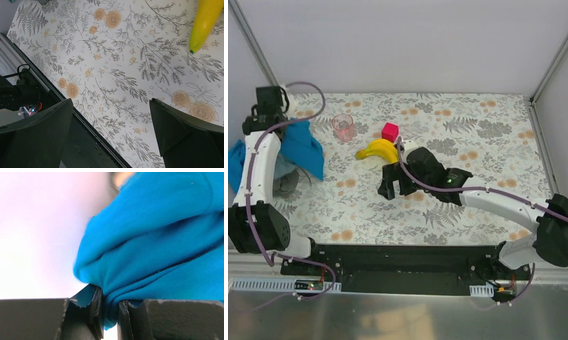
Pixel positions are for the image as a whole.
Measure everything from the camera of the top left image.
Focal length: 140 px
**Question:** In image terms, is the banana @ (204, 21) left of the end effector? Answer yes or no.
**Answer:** no

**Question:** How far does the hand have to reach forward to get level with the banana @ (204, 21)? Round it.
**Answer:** 4 in ahead.

